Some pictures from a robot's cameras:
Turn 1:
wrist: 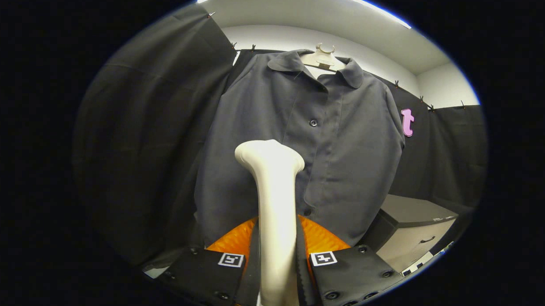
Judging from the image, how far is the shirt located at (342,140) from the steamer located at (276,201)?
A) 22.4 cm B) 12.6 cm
A) 22.4 cm
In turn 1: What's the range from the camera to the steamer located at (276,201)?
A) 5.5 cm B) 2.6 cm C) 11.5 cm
C) 11.5 cm
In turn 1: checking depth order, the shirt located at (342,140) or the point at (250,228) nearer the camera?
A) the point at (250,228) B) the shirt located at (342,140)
A) the point at (250,228)
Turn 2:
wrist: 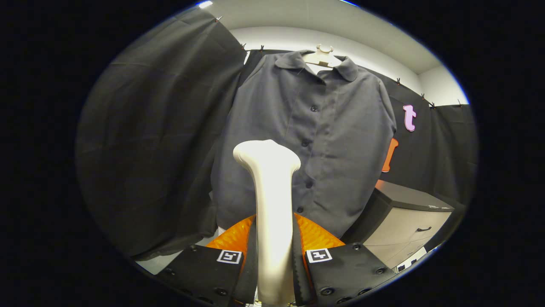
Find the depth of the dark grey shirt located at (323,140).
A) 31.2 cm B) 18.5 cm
A) 31.2 cm
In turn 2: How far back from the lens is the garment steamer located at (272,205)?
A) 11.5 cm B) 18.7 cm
A) 11.5 cm
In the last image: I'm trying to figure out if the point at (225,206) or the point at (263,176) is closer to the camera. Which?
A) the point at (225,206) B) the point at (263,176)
B) the point at (263,176)
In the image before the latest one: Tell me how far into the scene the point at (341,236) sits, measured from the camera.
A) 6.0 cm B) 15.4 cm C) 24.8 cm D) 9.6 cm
C) 24.8 cm
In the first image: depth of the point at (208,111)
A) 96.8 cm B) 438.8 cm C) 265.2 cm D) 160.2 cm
A) 96.8 cm
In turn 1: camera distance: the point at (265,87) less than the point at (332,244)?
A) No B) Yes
A) No
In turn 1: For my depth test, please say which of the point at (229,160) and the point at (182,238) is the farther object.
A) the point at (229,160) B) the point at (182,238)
B) the point at (182,238)
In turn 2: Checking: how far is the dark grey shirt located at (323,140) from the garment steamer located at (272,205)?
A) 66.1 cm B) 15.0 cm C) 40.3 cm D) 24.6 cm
D) 24.6 cm
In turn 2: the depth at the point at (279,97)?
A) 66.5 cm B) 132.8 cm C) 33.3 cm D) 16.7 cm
C) 33.3 cm
